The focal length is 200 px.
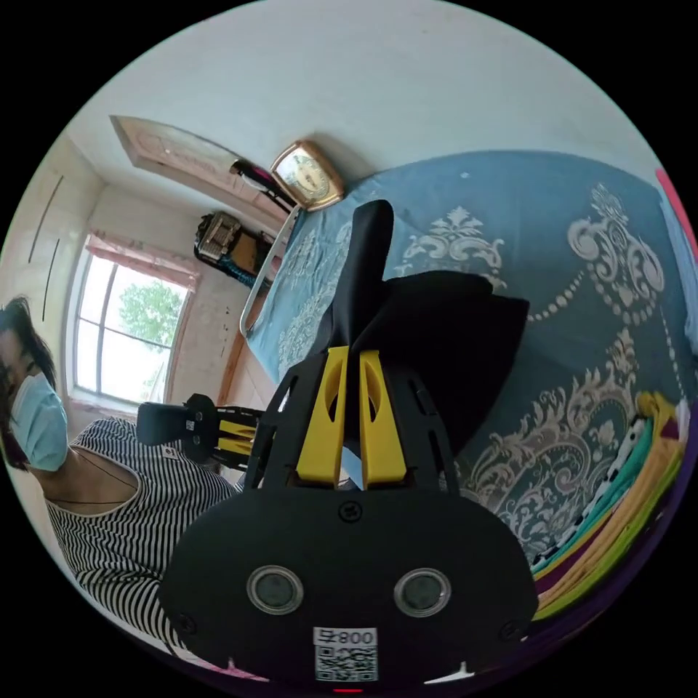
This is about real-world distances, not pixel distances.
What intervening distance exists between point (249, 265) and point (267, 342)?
205.3cm

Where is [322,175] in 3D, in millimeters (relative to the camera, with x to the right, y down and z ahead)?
(-150, -910, 794)

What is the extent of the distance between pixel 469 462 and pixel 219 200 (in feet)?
9.339

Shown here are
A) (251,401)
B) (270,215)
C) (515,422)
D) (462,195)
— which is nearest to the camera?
(515,422)

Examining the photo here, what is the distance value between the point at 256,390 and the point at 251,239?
86.93 inches

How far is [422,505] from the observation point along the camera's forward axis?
45 mm

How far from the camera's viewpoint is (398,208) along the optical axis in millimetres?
596

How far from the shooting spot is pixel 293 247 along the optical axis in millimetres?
1159

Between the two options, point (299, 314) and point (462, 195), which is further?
point (299, 314)

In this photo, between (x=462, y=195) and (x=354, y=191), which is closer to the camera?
(x=462, y=195)

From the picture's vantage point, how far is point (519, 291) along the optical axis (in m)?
0.309

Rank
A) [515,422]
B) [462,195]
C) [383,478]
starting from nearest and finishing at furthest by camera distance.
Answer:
[383,478]
[515,422]
[462,195]

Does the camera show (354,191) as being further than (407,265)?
Yes

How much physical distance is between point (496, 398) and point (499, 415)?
31 mm

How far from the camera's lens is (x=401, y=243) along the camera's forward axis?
55.4 cm

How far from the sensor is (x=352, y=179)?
82.5cm

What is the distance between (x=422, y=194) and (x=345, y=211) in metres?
0.431

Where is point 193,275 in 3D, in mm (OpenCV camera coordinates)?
(-2515, -1243, 2512)

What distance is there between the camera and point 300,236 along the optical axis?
1122 millimetres

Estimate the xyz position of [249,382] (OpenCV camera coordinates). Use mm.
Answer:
(-1740, 480, 3162)

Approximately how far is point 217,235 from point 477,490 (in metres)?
3.024

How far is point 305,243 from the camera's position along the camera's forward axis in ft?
3.463

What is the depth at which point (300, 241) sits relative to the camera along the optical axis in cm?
110.8
